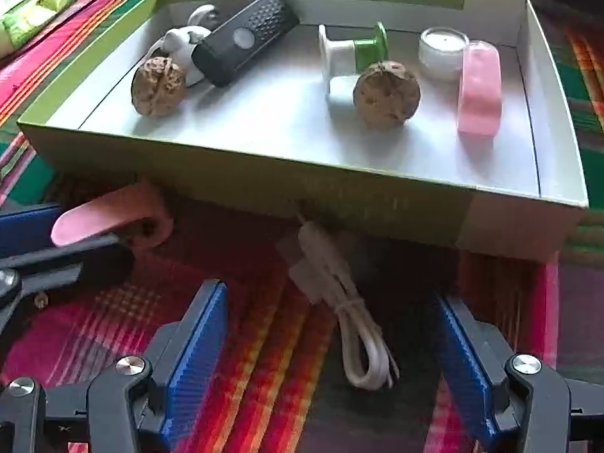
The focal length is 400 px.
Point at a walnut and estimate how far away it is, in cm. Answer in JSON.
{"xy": [385, 88], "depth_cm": 15.1}
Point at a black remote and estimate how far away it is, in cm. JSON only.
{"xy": [235, 42], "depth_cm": 19.3}
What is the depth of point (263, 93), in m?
0.196
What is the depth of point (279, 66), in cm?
20.9
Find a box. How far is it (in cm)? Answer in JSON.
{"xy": [335, 170], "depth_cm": 11.4}
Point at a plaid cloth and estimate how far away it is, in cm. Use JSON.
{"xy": [281, 424], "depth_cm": 10.2}
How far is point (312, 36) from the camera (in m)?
0.226
